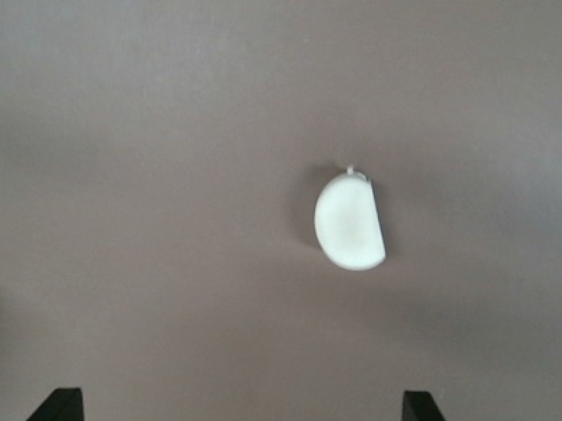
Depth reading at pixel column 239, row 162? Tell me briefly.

That's 391 millimeters.

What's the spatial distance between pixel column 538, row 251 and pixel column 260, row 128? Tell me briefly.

I'd say 224 millimeters.

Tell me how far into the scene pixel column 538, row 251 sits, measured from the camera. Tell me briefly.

398 millimeters, roughly.

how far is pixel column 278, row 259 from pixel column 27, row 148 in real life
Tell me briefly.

Roughly 201 millimeters.

